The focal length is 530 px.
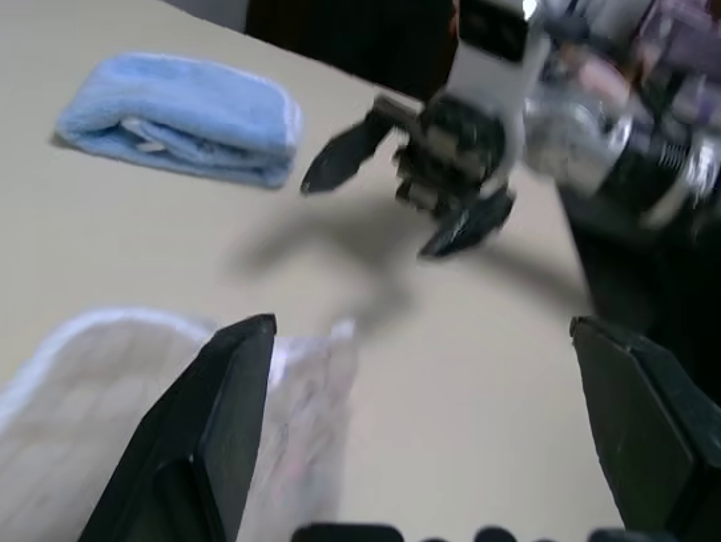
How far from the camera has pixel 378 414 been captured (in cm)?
28.1

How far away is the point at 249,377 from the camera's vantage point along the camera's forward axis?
10.7cm

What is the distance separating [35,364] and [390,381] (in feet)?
0.579

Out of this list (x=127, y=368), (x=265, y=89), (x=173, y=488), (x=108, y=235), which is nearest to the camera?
(x=173, y=488)

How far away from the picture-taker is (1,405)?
22.0 centimetres

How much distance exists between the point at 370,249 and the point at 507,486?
0.194 metres

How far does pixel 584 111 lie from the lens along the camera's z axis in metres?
0.323

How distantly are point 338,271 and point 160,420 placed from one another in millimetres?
282

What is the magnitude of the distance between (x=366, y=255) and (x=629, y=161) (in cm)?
18.6

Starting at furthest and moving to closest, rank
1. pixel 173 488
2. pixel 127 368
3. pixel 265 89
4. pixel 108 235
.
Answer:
pixel 265 89 > pixel 108 235 > pixel 127 368 > pixel 173 488

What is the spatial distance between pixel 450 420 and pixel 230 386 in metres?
0.221

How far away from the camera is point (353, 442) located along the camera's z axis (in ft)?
0.861

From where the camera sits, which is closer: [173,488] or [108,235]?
[173,488]

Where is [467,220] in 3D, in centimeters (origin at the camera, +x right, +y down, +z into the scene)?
(5.7, -2.7, 28.0)

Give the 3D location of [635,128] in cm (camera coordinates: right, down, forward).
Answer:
(17.0, -8.8, 32.1)

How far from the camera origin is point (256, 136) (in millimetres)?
407

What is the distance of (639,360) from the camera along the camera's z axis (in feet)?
0.302

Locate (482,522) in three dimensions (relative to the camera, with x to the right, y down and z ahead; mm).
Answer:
(59, 122, 251)

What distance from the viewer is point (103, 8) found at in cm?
60.2

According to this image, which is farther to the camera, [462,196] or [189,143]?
[189,143]

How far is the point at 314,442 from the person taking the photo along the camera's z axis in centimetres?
25.4

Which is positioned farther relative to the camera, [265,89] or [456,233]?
[265,89]

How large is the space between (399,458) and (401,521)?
0.032m
